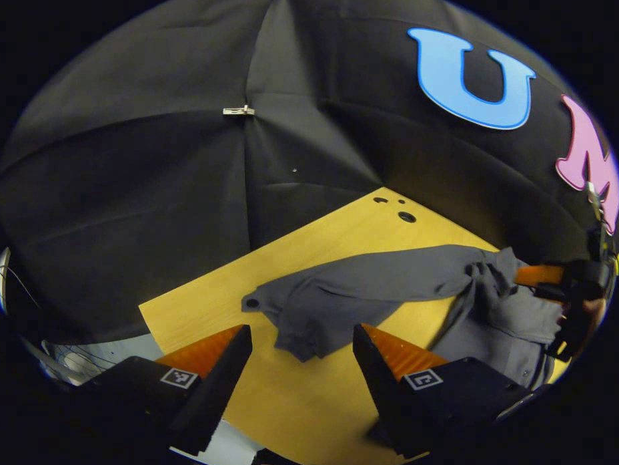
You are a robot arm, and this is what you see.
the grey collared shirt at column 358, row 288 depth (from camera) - 31.2 cm.
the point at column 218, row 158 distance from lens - 56.6 cm.
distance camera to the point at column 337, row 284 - 31.2 cm.
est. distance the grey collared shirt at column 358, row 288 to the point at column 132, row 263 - 69.9 cm.
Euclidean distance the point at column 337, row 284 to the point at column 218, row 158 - 52.8 cm.
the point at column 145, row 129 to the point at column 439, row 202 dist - 87.7 cm.
